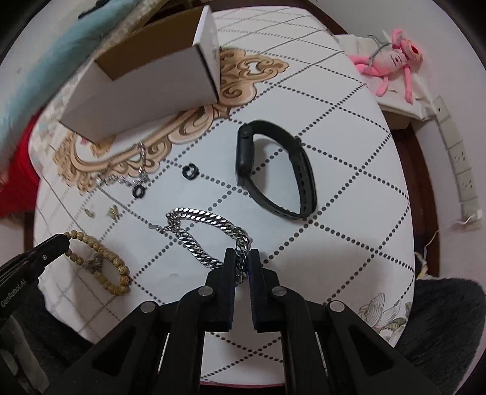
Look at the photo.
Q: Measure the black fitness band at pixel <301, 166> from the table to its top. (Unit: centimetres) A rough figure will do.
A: 3 centimeters
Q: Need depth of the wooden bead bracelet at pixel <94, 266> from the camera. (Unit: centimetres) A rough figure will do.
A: 15 centimeters
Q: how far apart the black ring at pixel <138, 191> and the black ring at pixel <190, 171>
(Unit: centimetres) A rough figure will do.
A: 6 centimeters
